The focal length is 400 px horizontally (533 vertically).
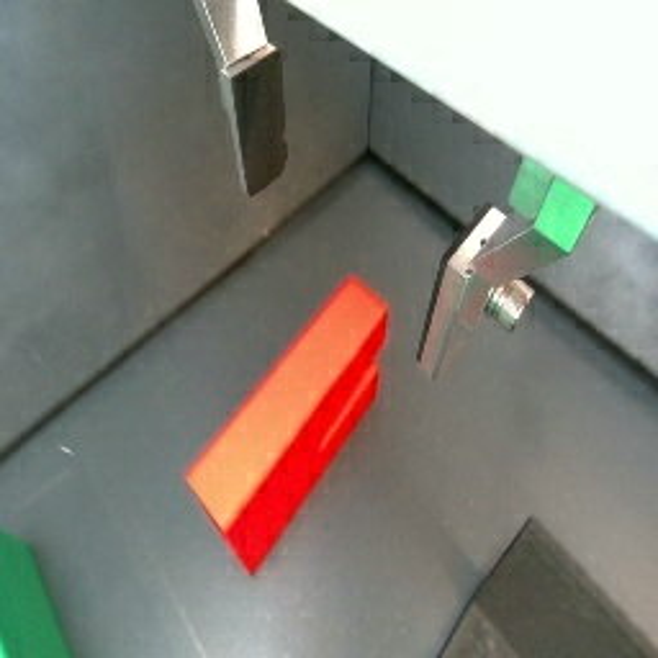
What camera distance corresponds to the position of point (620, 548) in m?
0.197

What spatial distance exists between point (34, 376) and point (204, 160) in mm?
138

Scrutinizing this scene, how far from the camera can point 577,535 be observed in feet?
0.657

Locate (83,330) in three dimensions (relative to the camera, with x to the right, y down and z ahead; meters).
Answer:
(-0.139, 0.001, 0.233)

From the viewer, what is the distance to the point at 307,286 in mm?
275

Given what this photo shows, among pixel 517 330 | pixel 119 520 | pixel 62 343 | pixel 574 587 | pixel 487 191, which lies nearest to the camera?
pixel 574 587

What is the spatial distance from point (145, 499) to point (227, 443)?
86mm

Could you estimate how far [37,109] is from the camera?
216 mm

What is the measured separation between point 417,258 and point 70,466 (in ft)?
0.777

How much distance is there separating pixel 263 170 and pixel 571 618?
0.180 meters

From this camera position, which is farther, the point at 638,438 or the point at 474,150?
the point at 474,150

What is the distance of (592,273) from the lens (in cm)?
24.4

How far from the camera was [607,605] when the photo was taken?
154 millimetres

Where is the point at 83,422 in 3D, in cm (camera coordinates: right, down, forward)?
(-13.9, 4.1, 23.3)

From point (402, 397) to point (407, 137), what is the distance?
15.8 cm

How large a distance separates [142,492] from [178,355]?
66 mm

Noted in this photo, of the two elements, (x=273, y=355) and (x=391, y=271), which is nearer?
(x=273, y=355)

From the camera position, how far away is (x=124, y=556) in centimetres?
20.0

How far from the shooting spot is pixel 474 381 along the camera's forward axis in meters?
0.240

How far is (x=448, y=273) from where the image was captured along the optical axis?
0.112 m

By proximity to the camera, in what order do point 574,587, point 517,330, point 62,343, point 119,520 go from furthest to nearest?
point 517,330, point 62,343, point 119,520, point 574,587

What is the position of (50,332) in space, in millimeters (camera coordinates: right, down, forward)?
(-154, 2, 225)

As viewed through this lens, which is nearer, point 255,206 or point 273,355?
point 273,355
